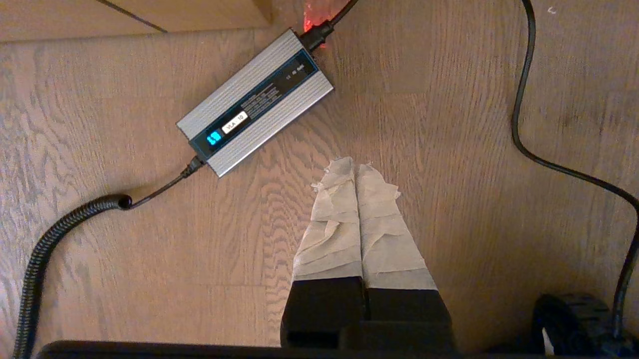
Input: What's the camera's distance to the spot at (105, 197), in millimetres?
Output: 503 millimetres.
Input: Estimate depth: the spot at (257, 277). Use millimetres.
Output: 551 millimetres.
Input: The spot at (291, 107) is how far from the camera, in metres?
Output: 0.451 metres.
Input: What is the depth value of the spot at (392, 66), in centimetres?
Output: 48.6 centimetres.
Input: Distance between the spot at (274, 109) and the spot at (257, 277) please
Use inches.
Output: 11.2 inches.
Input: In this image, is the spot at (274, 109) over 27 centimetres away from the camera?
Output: Yes.
